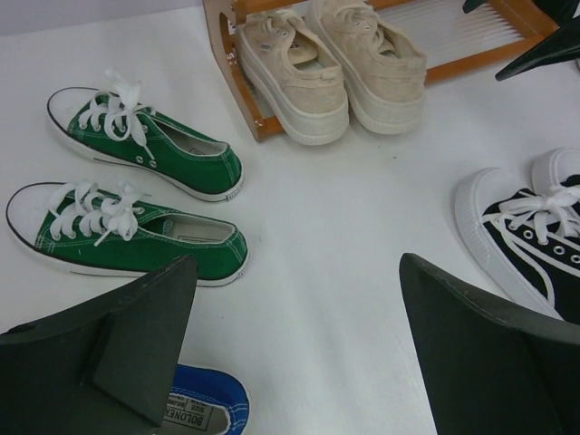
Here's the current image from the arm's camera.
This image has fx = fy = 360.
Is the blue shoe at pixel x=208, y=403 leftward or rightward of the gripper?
left
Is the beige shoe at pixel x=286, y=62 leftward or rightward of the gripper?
left
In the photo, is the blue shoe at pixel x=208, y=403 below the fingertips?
yes
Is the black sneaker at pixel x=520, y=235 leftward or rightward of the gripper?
right
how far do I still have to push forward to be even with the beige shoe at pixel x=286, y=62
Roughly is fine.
about 29 centimeters
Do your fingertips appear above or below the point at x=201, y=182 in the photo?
below
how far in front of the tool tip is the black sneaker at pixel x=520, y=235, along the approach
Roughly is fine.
about 14 centimeters
